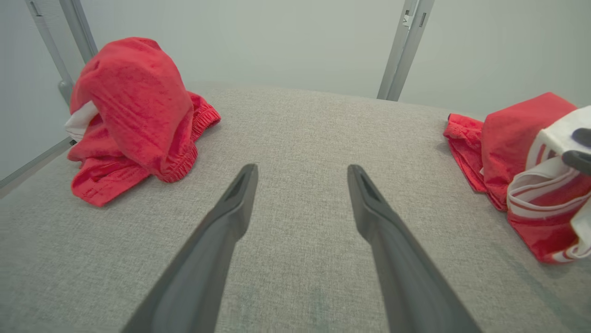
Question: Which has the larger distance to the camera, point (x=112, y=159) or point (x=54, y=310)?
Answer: Point (x=112, y=159).

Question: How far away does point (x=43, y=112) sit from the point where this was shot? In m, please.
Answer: 0.630 metres.

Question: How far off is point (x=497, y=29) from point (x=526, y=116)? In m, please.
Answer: 0.598 metres.

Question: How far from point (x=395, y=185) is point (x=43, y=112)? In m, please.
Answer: 0.954 metres.

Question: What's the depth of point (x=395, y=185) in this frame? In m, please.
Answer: 0.239 metres.

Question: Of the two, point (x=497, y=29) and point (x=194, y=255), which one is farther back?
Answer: Point (x=497, y=29).

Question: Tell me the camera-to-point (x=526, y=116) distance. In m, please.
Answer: 0.204 metres.

